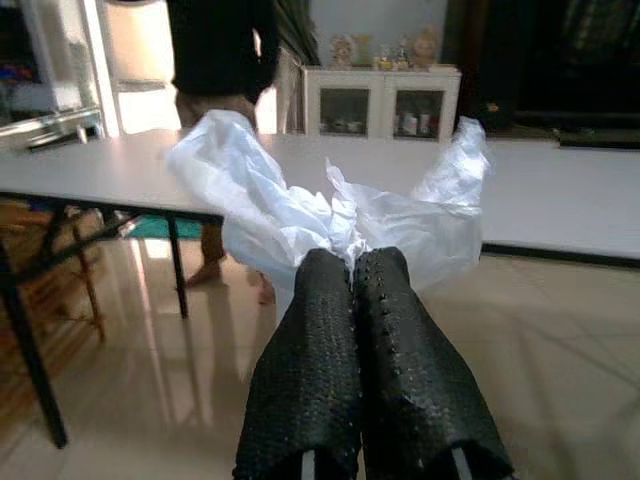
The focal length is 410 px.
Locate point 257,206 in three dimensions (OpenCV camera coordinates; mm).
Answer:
(-18, -9, 124)

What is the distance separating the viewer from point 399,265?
0.093 metres

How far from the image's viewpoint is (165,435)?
970 millimetres

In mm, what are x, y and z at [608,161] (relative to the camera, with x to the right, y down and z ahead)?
(671, -171, 912)

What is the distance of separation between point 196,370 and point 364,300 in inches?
47.39

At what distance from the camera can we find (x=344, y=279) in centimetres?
8.5

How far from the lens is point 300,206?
12.2cm

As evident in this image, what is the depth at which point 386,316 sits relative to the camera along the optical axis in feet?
0.226

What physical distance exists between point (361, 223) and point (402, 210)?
0.013 metres

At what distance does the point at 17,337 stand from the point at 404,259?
1.005 meters

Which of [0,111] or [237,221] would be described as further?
[0,111]

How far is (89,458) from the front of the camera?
92.0cm

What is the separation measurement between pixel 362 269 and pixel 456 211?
4.6cm

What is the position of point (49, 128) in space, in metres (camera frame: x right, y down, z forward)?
(-0.964, -0.385, 1.437)

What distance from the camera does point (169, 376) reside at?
114.3 centimetres

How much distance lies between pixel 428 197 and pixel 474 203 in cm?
1.5

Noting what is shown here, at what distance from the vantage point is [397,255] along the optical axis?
0.326ft

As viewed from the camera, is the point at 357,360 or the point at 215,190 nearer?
the point at 357,360

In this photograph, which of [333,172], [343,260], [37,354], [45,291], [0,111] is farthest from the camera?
[0,111]

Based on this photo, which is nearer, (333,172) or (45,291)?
(333,172)

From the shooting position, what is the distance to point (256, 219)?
0.394 feet

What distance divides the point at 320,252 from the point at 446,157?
6.7cm

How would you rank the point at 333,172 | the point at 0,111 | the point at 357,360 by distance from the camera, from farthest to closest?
the point at 0,111
the point at 333,172
the point at 357,360
